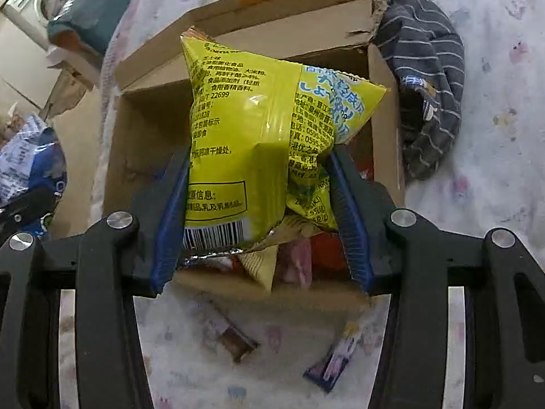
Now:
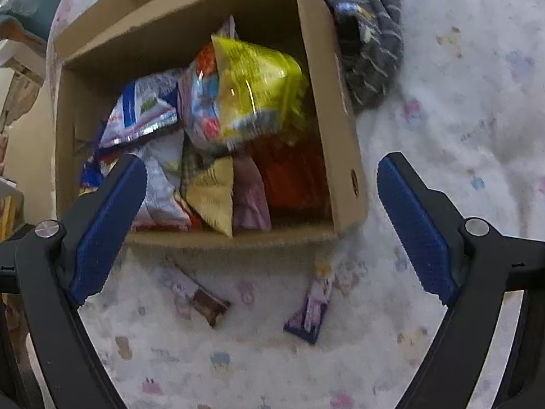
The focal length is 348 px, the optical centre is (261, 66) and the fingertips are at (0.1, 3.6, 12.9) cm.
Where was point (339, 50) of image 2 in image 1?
[399, 121]
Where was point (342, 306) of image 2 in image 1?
[362, 363]
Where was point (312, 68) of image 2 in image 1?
[375, 143]
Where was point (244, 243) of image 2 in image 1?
[280, 296]
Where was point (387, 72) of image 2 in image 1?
[442, 149]
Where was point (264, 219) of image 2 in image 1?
[306, 275]
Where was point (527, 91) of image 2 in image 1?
out of view
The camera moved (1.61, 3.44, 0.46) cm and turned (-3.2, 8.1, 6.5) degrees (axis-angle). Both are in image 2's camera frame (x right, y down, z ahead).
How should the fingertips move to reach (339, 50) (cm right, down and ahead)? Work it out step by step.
Same point in image 1: (399, 121)
Lens distortion: too large to triangulate
Depth ≈ 29.0 cm
Right of the camera = (x - centre x) · depth / focal length = (339 - 261) · 29.0 / 348 = 6.5 cm
Down from the camera = (y - centre y) · depth / focal length = (50 - 66) · 29.0 / 348 = -1.3 cm
From the fingertips = (right, down, depth) - fingertips = (6.5, -1.3, 29.0) - (0.1, 3.6, 12.9) = (6.4, -4.9, 16.1) cm
Is that point where the fingertips would close? no
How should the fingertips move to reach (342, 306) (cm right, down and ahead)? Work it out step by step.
Same point in image 1: (362, 363)
Lens distortion: too large to triangulate
Depth ≈ 20.8 cm
Right of the camera ≈ 6.0 cm
Down from the camera ≈ 17.9 cm
From the fingertips = (right, down, depth) - fingertips = (6.0, 17.9, 20.8) - (0.1, 3.6, 12.9) = (5.9, 14.3, 7.9) cm
Is that point where the fingertips would close? no
